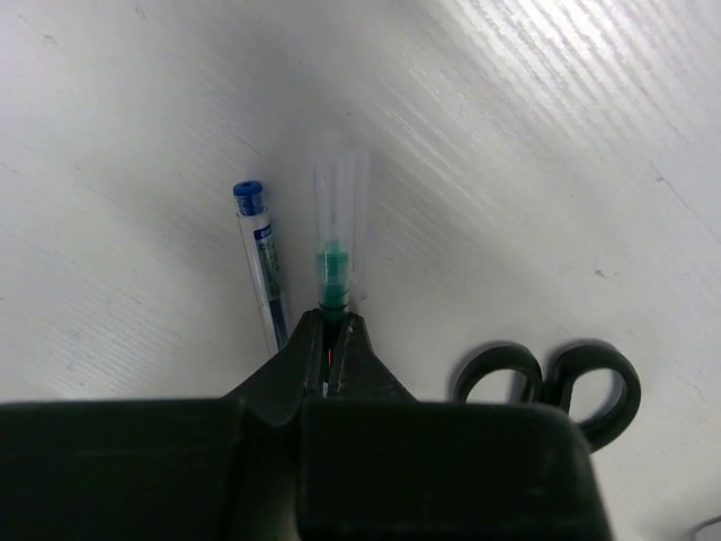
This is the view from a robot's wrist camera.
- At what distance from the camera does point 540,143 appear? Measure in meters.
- 0.117 meters
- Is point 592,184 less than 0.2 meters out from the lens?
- yes
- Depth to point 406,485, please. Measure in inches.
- 1.2 inches
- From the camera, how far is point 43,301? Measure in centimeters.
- 16.0 centimeters
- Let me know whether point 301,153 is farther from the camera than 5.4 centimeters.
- yes
